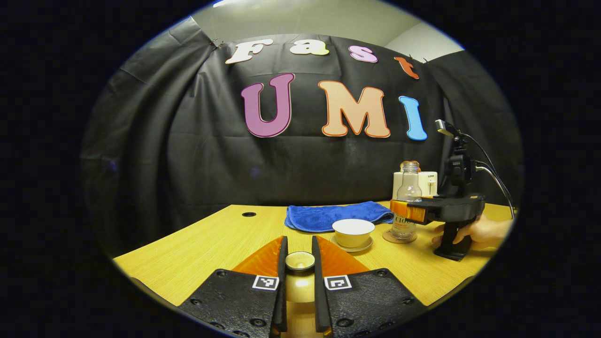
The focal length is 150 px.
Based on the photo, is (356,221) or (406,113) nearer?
(356,221)

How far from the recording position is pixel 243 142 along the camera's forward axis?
62.0 cm

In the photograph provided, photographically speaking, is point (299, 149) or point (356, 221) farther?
point (299, 149)

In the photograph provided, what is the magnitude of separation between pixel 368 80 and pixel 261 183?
0.82m

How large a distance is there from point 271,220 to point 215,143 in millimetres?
474

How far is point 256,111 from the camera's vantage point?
1.976 feet

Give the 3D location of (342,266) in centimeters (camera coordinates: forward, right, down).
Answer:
(8.6, 3.1, 7.8)

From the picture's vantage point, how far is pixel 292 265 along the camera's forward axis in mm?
99

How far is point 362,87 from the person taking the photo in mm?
602

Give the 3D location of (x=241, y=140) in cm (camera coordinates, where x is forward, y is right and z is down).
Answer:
(61.9, -25.8, -16.6)

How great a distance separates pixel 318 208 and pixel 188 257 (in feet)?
1.35

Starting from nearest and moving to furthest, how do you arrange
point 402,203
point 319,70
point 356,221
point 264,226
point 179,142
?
point 402,203 → point 356,221 → point 264,226 → point 179,142 → point 319,70

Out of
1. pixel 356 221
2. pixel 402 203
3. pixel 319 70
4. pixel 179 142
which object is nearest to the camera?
pixel 402 203

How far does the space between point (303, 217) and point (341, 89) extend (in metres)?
0.66

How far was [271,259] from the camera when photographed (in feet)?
0.33

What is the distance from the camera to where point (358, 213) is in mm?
409

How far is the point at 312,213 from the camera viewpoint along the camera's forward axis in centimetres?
43.4

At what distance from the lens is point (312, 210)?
47.0cm

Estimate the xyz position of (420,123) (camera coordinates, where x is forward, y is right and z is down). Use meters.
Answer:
(0.601, 0.687, -0.318)

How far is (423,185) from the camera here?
0.39 m

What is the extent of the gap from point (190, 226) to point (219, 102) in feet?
2.13

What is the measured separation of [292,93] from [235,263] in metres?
0.72

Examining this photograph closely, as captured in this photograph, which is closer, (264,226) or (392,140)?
(264,226)
